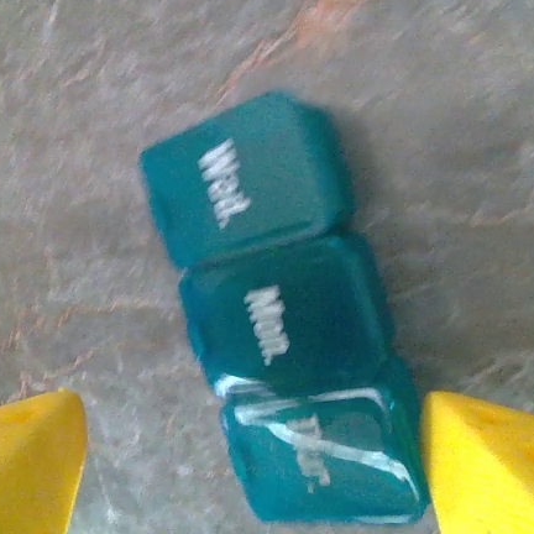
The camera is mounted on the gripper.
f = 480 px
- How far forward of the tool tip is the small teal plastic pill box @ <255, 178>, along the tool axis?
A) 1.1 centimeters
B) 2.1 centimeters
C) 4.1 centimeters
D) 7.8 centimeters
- B) 2.1 centimeters
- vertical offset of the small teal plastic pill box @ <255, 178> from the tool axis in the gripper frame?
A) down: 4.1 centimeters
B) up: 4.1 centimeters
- B) up: 4.1 centimeters
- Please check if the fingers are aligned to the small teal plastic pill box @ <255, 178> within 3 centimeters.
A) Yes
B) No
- B) No
